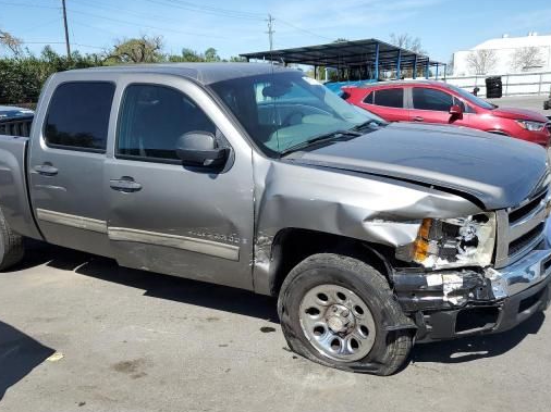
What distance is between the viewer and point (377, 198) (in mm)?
3134

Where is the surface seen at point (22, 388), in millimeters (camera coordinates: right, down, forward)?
(-1597, 1154, 3483)

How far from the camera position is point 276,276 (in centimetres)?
374

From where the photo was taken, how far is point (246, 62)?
481 centimetres

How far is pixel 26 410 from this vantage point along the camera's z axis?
3234 millimetres

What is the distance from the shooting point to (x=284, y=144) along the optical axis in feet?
12.5

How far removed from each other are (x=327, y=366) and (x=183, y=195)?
58.4 inches

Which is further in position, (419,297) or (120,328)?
(120,328)

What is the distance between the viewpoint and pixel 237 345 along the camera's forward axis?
156 inches

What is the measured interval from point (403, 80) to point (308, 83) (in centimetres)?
737

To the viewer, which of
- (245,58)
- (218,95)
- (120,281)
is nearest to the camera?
(218,95)

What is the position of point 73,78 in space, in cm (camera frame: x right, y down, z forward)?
(-167, -105, 464)

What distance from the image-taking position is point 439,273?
3145 millimetres

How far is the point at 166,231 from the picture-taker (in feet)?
13.2

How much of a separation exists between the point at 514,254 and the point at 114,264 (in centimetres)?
399

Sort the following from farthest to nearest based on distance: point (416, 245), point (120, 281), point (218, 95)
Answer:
point (120, 281), point (218, 95), point (416, 245)

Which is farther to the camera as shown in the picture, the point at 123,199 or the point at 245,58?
the point at 245,58

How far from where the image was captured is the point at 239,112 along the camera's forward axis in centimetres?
388

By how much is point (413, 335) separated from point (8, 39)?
2193 inches

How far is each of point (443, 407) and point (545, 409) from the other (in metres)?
0.53

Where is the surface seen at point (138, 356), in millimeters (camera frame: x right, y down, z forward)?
(-947, 1041, 3866)

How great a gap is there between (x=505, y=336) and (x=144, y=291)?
117 inches
